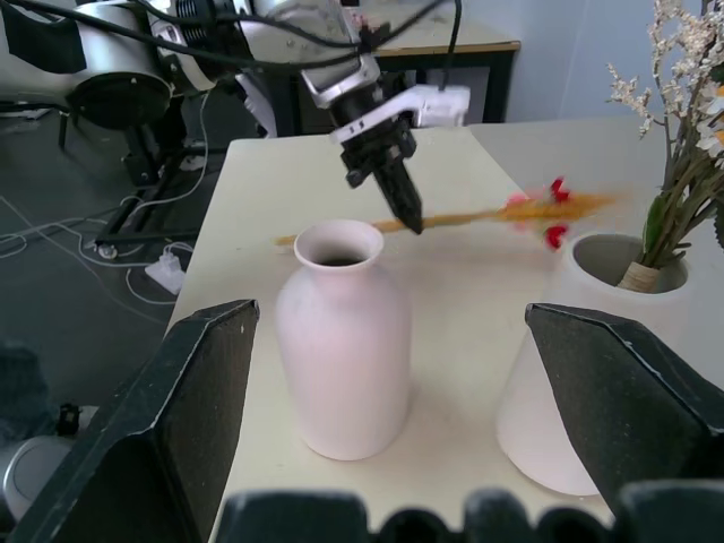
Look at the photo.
distance the surface at <247, 285> and the surface at <657, 318>
A) 72.3 cm
B) 33.6 cm
Answer:
B)
distance the surface at <379, 489> and the surface at <578, 390>
A) 32.3 cm
B) 21.4 cm
C) 48.6 cm
D) 14.2 cm
Answer:
B)
distance the surface at <674, 325> and the surface at <508, 449>
A) 12.4 cm
B) 44.7 cm
C) 23.6 cm
Answer:
A)
Range to the surface at <145, 55>?
A) 14.9 cm
B) 32.0 cm
C) 68.8 cm
Answer:
B)
distance camera the surface at <657, 318>
A) 11.4 cm
B) 6.9 cm
C) 18.9 cm
Answer:
C)
Work out whether the surface at <674, 325> or the surface at <247, 285> is the more distant one.
A) the surface at <674, 325>
B) the surface at <247, 285>
Answer:
B)
Could you estimate how far the surface at <578, 390> is from the camera?
A) 8.4 cm
B) 5.5 cm
Answer:
A)
Estimate how far from the lens the surface at <508, 449> is.
A) 27.0 cm
B) 192.5 cm
C) 100.1 cm
D) 52.0 cm
Answer:
A)
